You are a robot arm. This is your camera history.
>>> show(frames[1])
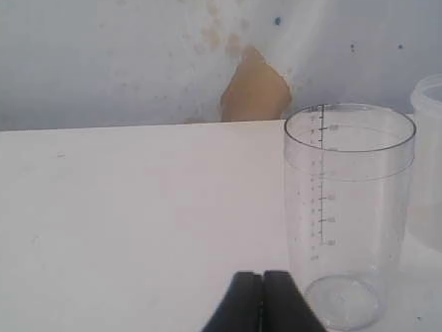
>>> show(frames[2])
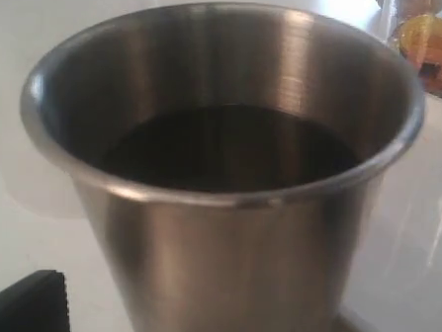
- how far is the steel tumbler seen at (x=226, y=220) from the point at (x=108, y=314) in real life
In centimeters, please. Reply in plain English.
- Straight-line distance, the point at (x=108, y=314) to the steel tumbler seen at (x=226, y=220): 13.3 cm.
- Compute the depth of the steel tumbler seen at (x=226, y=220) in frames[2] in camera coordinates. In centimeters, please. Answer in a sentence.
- From the lens, the steel tumbler seen at (x=226, y=220) in frames[2] is about 8.0 cm away.
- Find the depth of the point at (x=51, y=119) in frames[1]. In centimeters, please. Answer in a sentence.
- The depth at the point at (x=51, y=119) in frames[1] is 74.8 cm.
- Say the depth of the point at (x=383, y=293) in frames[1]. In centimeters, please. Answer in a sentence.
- The point at (x=383, y=293) in frames[1] sits 36.5 cm from the camera.
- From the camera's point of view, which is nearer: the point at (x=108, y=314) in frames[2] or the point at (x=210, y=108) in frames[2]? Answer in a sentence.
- Between the point at (x=210, y=108) in frames[2] and the point at (x=108, y=314) in frames[2], the nearer to the camera turns out to be the point at (x=210, y=108) in frames[2].
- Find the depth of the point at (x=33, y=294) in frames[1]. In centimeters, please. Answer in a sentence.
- The distance from the camera to the point at (x=33, y=294) in frames[1] is 39.5 cm.
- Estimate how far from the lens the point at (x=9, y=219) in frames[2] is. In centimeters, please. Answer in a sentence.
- Along the camera's viewing axis, the point at (x=9, y=219) in frames[2] is 23.8 cm out.
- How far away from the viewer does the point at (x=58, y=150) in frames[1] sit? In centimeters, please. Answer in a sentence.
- The camera is separated from the point at (x=58, y=150) in frames[1] by 64.2 cm.
